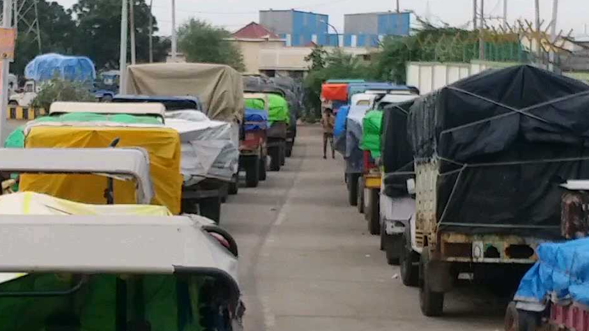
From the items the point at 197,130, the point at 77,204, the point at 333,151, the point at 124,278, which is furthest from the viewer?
the point at 333,151

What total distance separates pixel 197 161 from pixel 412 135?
4.54m

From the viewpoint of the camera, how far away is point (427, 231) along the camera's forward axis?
16.4 meters

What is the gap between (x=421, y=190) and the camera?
17.3 meters

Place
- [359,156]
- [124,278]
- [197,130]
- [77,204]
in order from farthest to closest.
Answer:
[359,156] > [197,130] > [77,204] > [124,278]

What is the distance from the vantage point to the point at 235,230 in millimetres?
25421

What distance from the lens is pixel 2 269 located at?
5.19m

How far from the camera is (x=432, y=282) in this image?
53.0 feet

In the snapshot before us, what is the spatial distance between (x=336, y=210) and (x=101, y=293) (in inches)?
917

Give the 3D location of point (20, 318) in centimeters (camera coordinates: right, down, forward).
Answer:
(-118, 66, 650)

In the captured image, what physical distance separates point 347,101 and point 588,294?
30.5 m

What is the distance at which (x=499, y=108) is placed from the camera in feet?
53.9

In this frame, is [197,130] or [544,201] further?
[197,130]

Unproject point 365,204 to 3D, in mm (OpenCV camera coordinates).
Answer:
(1263, 698, 27111)

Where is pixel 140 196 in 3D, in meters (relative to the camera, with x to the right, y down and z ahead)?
(-1.32, 0.27, 12.92)

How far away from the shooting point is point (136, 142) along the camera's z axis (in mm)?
18107

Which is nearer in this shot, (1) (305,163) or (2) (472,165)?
(2) (472,165)

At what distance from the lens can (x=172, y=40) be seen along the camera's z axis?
218 feet

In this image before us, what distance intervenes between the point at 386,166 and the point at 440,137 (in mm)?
4499

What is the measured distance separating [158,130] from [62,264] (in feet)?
43.5

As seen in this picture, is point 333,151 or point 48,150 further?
point 333,151

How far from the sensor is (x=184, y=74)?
3554cm

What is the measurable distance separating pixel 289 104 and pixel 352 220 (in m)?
21.6
